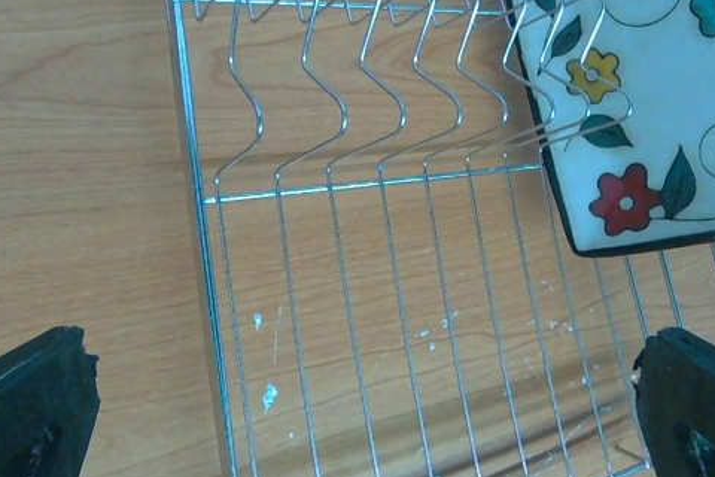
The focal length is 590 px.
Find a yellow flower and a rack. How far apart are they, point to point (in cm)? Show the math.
Yellow flower: at (604, 66), depth ≈ 35.9 cm
Rack: at (417, 349), depth ≈ 33.9 cm
Gap across the image ≈ 20.5 cm
Depth gap = 35.9 - 33.9 = 2.0 cm
Straight-line distance = √(gap across the image² + depth gap²) = √(20.5² + 2.0²) = 20.6 cm
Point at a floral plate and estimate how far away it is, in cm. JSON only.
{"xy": [696, 91], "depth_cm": 32.4}
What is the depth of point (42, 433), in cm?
8.1
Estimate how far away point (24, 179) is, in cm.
27.6
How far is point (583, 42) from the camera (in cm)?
36.7
